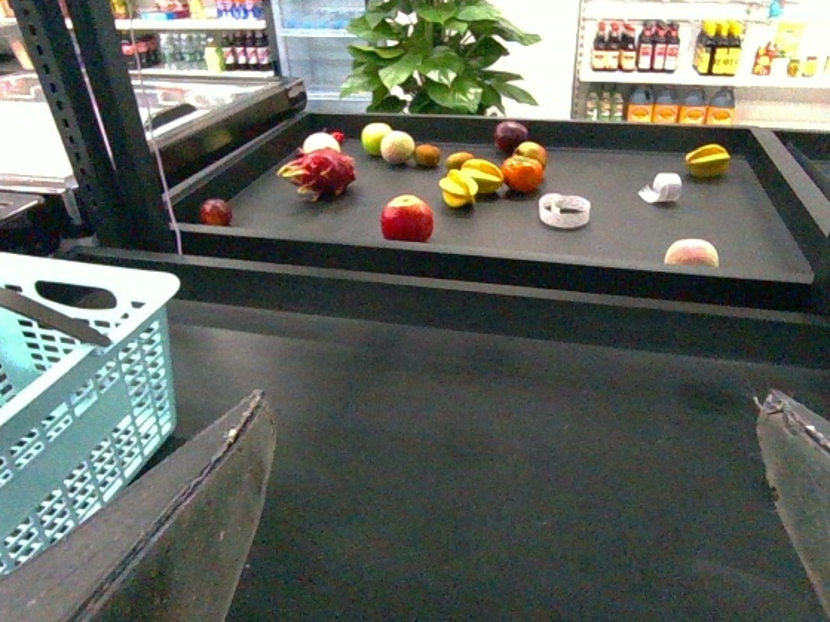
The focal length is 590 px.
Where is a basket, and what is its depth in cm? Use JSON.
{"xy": [76, 414], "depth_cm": 50.8}
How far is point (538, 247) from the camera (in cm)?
107.9
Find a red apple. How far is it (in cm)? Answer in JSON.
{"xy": [406, 214], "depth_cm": 105.4}
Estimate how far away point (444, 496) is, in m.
0.61
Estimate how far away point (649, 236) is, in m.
1.11
